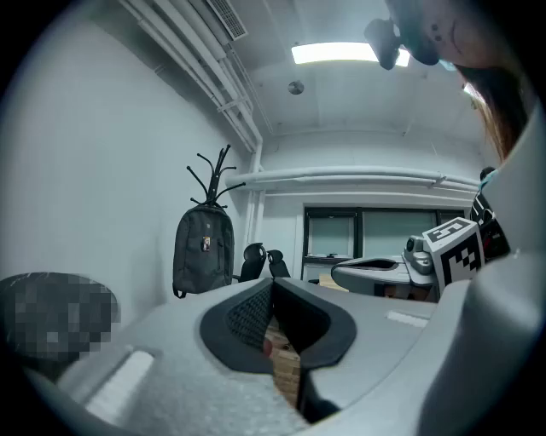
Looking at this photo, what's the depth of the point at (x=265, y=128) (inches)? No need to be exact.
80 inches
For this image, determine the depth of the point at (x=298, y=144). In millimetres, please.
2088 millimetres
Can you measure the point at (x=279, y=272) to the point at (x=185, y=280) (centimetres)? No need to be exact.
111 centimetres
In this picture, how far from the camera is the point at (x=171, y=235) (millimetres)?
1092 millimetres
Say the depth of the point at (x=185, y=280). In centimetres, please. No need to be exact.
51 centimetres
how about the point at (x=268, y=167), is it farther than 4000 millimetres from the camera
no
